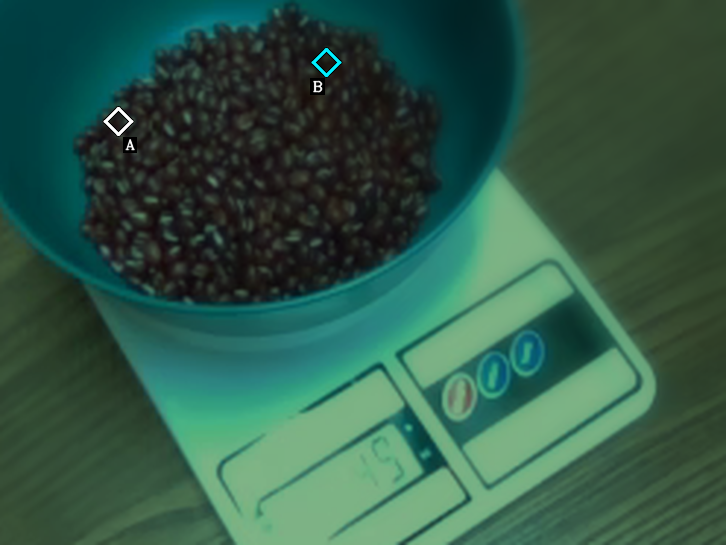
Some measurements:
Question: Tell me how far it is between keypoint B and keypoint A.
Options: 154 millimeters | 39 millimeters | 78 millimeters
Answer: 78 millimeters

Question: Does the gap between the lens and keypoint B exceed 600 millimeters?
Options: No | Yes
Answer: No

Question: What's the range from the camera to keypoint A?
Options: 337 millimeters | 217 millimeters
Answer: 337 millimeters

